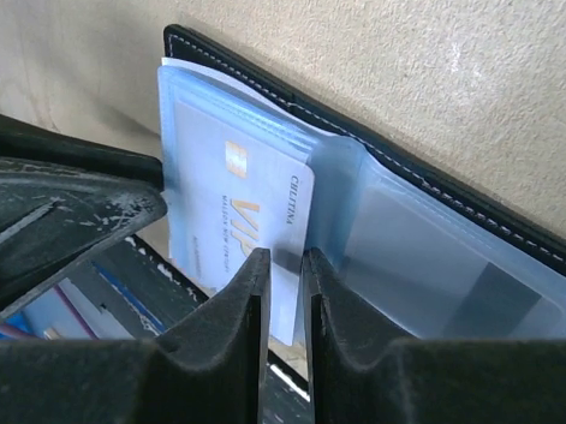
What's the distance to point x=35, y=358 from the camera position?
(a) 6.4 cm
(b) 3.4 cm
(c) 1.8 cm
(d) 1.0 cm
b

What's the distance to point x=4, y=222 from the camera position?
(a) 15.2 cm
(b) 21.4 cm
a

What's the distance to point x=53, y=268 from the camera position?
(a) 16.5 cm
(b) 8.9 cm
a

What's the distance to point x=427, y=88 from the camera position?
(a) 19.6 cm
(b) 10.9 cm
b

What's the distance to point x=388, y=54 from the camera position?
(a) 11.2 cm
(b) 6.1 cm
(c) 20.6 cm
a

